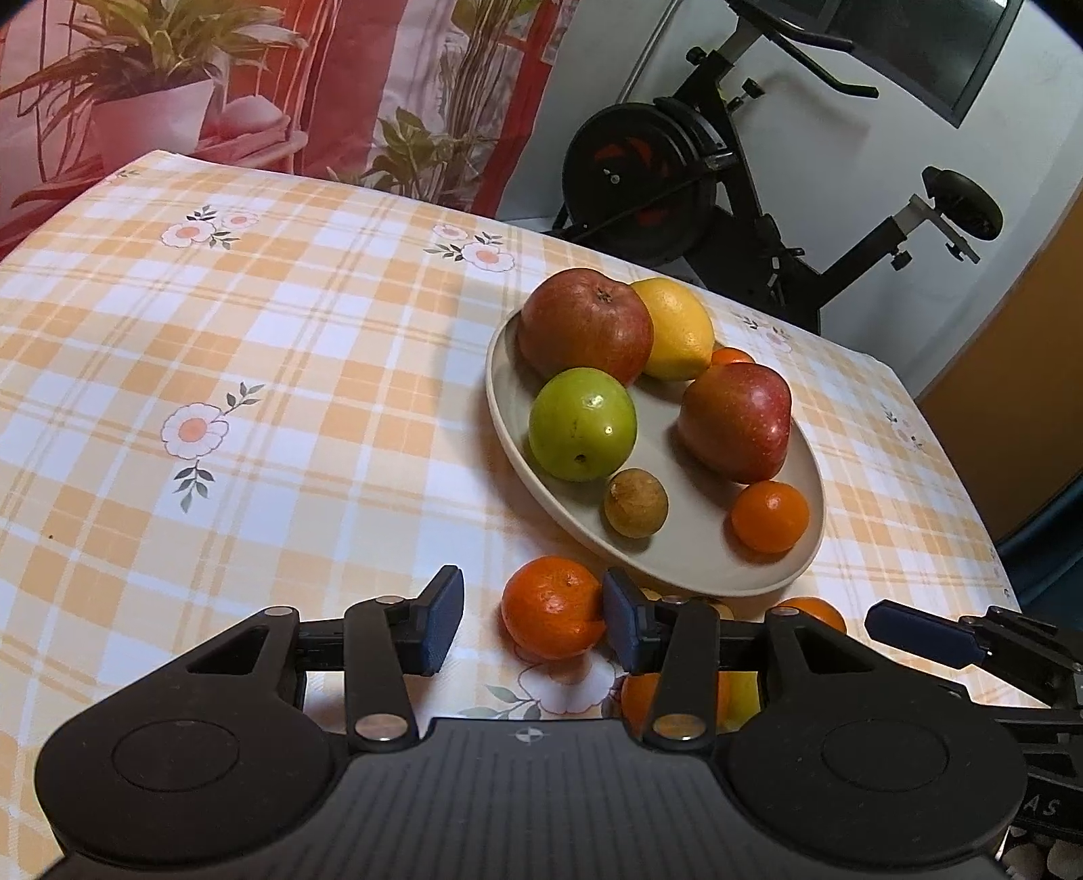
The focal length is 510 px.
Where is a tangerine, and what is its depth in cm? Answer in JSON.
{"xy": [552, 606], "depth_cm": 15.6}
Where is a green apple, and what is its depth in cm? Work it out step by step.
Location: (581, 422)
Edge pixels: (582, 367), (582, 482)
Apparent span = 482 - 367 = 115 px
Actual span ~ 4.7 cm
Distance from the camera = focal length * actual span / apparent span = 510 * 4.7 / 115 = 20.8 cm
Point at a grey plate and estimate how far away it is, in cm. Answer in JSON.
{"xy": [684, 549], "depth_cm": 22.1}
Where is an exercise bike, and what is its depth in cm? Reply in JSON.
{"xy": [711, 197], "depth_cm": 106.7}
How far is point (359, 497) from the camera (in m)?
0.189
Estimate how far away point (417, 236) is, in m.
0.325
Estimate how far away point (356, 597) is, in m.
0.164
